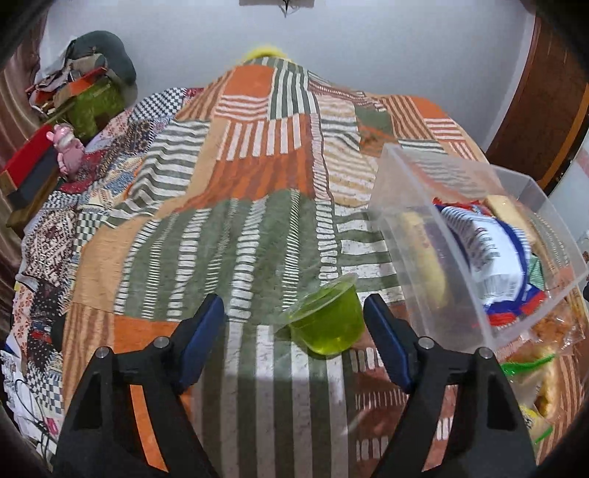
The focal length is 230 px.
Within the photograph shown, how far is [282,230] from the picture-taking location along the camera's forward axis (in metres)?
0.183

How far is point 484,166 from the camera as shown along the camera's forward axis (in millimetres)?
165

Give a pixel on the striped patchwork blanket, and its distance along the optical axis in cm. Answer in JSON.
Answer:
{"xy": [236, 235], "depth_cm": 17.6}

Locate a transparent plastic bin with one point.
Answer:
(423,235)

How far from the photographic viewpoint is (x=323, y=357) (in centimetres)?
14.0

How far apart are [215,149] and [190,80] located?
1.193m

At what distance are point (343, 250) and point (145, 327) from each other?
184 mm

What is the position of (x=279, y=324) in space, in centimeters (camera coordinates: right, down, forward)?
(-1.2, 6.1, 15.2)

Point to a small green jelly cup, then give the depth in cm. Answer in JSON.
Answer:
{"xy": [326, 320], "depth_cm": 12.4}

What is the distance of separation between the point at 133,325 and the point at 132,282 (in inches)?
1.63

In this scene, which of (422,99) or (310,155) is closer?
(310,155)

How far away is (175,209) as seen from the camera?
0.775 ft

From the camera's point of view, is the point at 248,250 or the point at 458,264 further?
the point at 248,250

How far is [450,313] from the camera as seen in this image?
94mm

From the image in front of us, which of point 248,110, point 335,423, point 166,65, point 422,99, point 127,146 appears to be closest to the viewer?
point 335,423

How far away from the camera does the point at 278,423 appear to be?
109 mm

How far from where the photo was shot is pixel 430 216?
11.2cm

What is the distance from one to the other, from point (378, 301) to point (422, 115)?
62.4cm

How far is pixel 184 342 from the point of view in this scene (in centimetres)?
7.1

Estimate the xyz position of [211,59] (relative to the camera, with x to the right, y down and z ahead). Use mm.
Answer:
(-505, -1070, 969)
